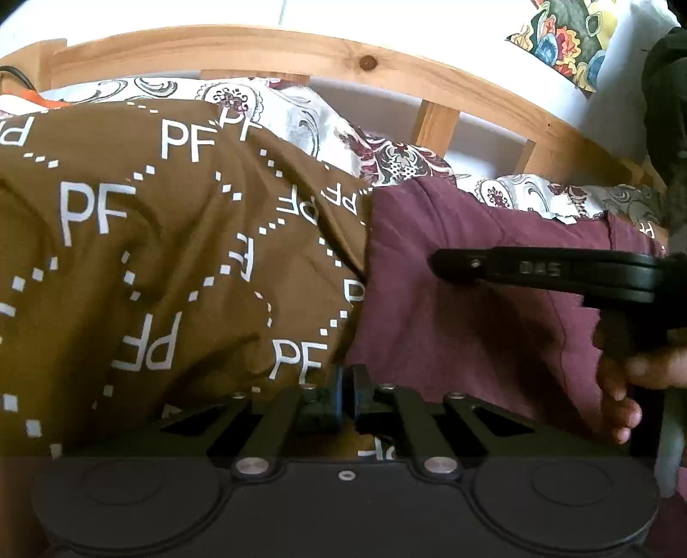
Q: Distance from the surface at (433, 158) to the surface at (587, 323)?
A: Approximately 258 mm.
Q: Estimate the camera's range to the surface at (521, 228).
A: Approximately 287 mm.
Q: Camera distance of the surface at (269, 474)?
A: Approximately 56 mm.
